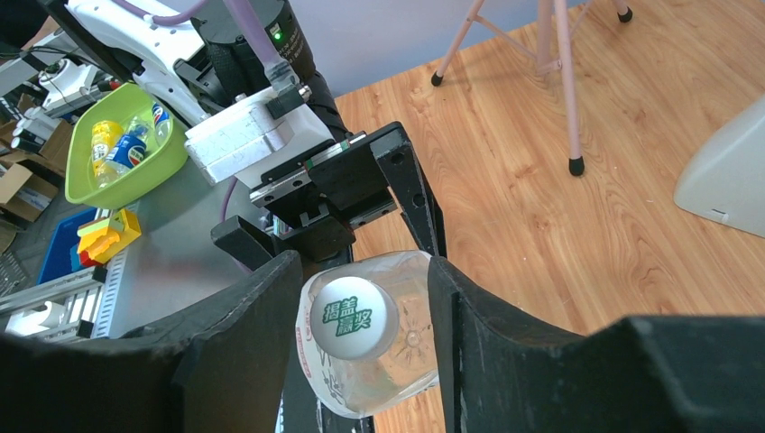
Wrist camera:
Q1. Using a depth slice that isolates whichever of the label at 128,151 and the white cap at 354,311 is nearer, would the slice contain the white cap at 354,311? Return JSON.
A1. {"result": "yes"}

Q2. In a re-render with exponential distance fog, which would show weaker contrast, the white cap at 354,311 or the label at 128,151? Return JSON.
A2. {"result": "the label"}

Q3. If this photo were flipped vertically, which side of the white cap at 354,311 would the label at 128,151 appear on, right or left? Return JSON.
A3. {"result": "left"}

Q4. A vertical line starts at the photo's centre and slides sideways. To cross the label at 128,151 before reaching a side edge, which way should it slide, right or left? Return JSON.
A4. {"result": "left"}

